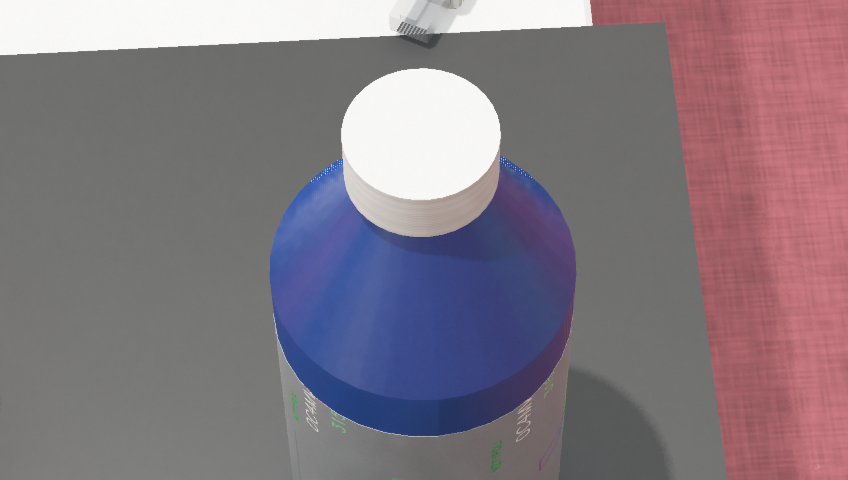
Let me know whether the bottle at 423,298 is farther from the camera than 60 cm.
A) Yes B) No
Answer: B
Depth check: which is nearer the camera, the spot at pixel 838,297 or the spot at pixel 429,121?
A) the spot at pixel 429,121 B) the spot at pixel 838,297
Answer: A
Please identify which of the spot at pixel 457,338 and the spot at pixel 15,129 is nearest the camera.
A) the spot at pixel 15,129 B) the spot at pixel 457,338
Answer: B
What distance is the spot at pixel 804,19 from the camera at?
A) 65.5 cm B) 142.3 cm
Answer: B
